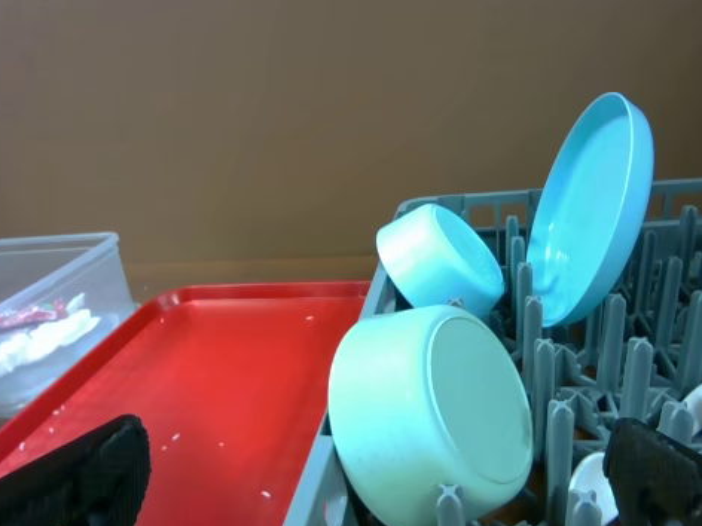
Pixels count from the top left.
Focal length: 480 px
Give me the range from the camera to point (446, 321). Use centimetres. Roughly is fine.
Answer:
24 cm
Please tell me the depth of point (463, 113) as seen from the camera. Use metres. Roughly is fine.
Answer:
0.57 m
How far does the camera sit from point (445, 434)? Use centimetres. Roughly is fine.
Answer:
20 cm
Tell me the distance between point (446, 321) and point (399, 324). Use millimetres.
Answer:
24 mm
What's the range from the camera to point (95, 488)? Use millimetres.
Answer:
80 mm
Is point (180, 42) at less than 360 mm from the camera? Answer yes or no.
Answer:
no
